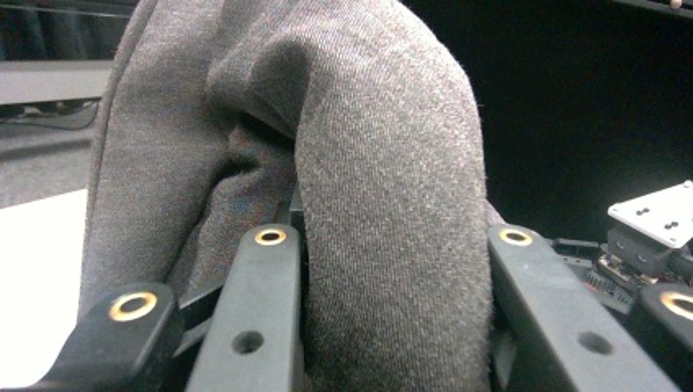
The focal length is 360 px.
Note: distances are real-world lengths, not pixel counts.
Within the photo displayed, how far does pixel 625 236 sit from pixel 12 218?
0.570 metres

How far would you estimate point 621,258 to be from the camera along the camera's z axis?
29.8 cm

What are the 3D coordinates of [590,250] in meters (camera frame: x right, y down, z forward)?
(0.230, 0.051, 0.332)

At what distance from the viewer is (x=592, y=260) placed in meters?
0.323

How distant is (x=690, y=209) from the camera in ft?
0.940

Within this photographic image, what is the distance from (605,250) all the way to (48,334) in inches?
18.43

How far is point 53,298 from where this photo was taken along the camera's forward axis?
0.287m

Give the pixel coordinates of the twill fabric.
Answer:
(384, 203)

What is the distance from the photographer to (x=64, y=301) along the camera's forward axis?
0.943 ft

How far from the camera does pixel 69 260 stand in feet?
1.054

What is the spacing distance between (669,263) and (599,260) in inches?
1.92

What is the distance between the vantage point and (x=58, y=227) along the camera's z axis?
0.352 m

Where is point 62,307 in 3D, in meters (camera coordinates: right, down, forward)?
(-0.228, 0.090, 0.282)

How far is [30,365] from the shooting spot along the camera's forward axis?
24.2 cm

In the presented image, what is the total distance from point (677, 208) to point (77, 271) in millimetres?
516
